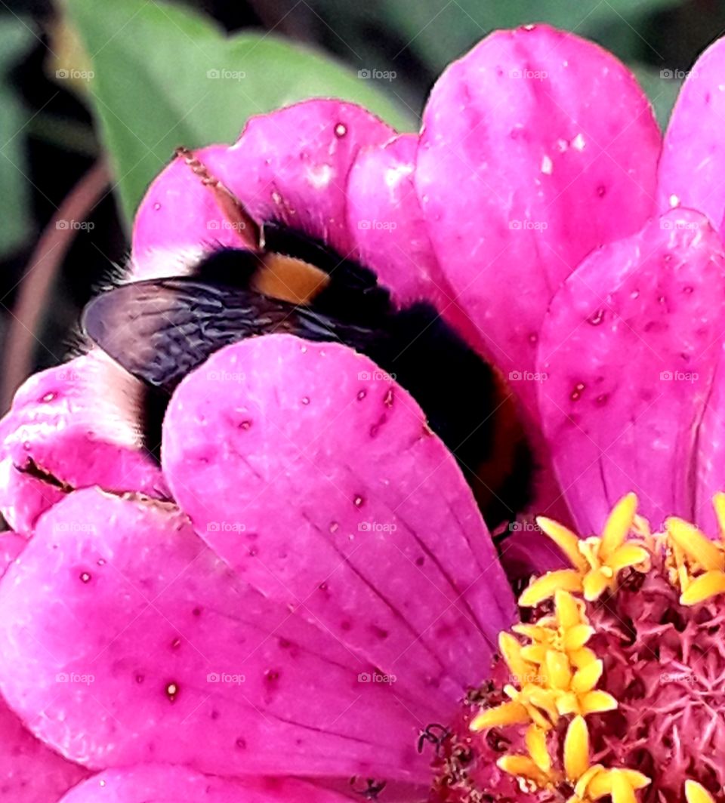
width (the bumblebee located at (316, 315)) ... 0.5 inches
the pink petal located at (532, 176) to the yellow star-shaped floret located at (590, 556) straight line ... 0.7 inches
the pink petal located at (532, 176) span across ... 0.4 inches
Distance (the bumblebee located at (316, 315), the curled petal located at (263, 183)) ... 0.4 inches
